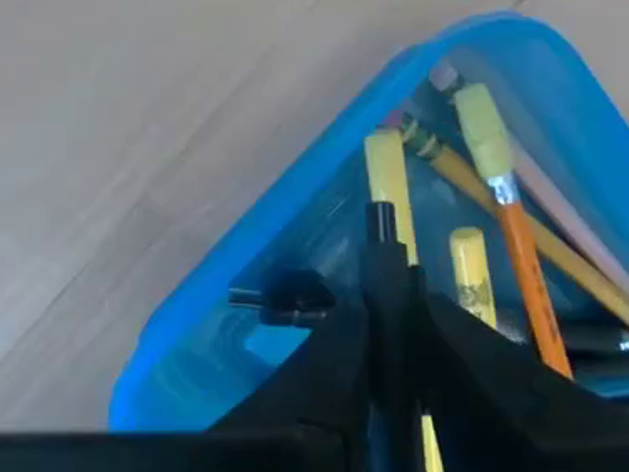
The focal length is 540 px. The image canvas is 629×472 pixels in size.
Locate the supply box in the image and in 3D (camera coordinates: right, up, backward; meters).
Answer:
[304, 237], at (-0.003, 0.000, -0.154)

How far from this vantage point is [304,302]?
153 millimetres

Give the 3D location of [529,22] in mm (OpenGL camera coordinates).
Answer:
(59, 58, -145)

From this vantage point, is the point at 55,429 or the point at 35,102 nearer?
the point at 35,102

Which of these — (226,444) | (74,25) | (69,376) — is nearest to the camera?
(226,444)

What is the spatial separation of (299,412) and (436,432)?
36mm

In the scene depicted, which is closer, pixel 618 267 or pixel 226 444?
pixel 226 444

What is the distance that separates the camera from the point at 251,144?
0.145m

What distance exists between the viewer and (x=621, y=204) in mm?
171

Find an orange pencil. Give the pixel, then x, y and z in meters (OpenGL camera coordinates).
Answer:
[531, 277], at (0.060, -0.011, -0.147)

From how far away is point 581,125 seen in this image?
161 millimetres

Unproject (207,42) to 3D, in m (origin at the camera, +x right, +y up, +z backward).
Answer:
(-0.026, 0.048, -0.136)

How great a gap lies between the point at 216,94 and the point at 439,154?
0.060 meters

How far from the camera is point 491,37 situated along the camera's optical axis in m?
0.143

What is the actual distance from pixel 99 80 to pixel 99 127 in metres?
0.011

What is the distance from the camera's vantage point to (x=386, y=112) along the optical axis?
0.136 m

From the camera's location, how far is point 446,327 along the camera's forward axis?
88mm

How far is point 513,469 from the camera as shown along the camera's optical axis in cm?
6.1

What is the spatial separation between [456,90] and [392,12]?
2.8 centimetres
